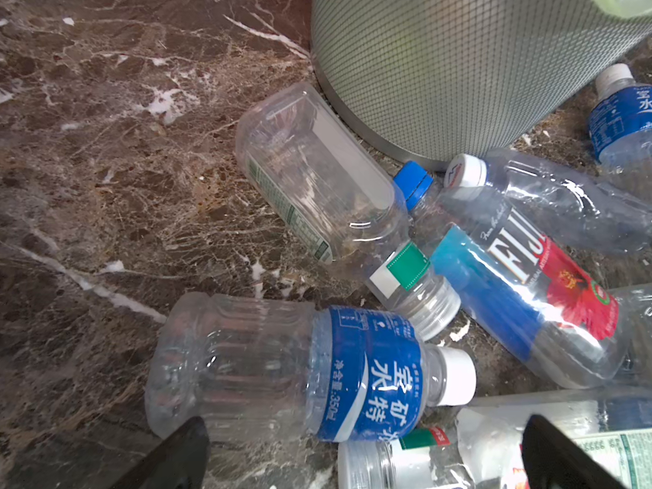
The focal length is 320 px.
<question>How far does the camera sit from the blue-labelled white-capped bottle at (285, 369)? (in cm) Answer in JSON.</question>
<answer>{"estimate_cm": 14.4}</answer>
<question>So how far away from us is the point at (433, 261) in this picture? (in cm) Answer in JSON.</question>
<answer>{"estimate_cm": 21.2}</answer>
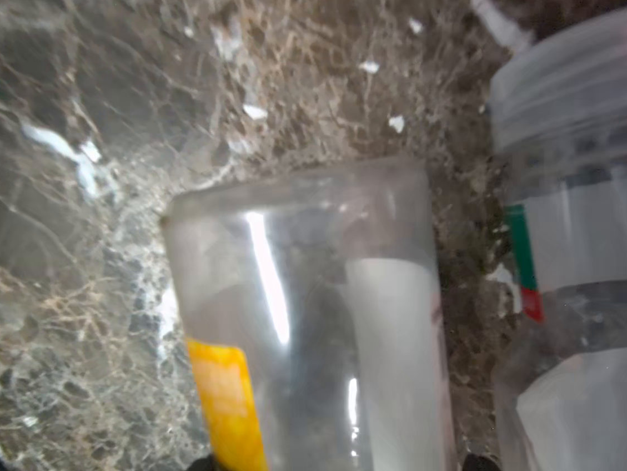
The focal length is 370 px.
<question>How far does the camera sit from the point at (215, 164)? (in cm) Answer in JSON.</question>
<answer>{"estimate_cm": 11.5}</answer>
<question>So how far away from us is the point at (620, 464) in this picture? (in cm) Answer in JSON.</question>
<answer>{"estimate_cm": 6.4}</answer>
